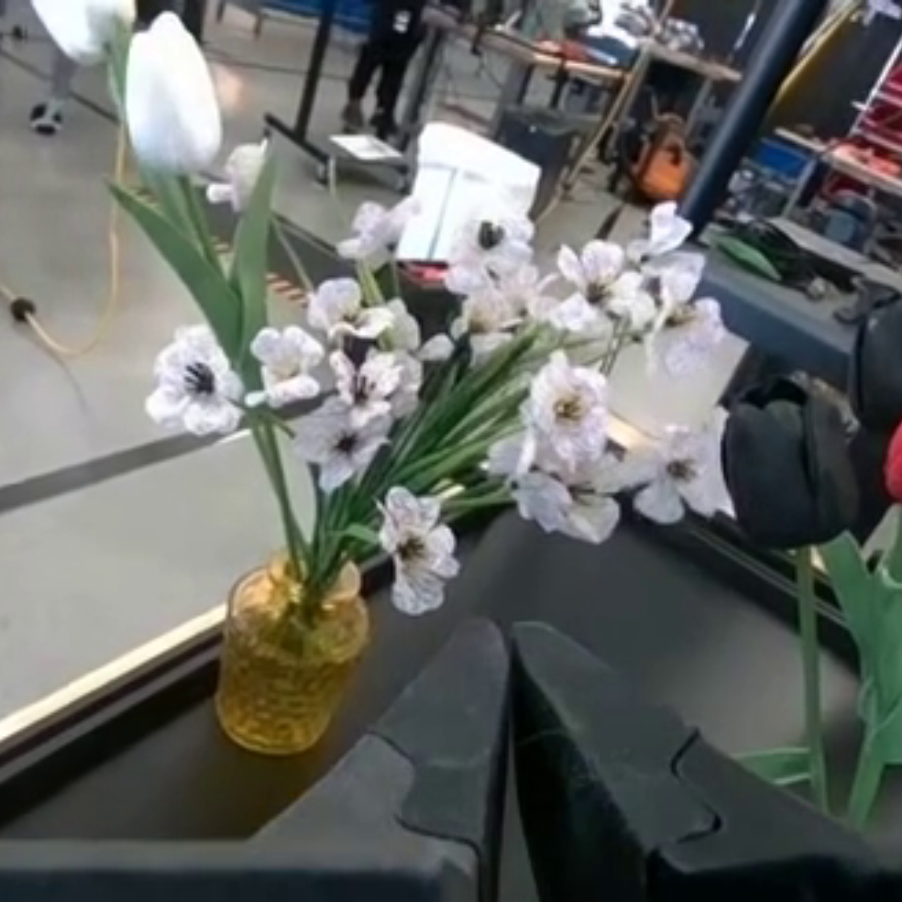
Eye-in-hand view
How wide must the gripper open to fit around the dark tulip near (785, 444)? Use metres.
About 0.031 m.

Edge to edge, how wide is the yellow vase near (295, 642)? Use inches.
About 2.5 in.

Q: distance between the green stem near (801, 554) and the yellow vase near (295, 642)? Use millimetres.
roughly 244 mm

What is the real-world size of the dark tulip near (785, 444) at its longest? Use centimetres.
Around 4.5 cm long.

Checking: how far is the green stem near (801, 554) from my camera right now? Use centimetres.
It's 26.3 cm away.

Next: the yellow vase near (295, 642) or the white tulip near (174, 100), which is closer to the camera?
The closer one is the white tulip.

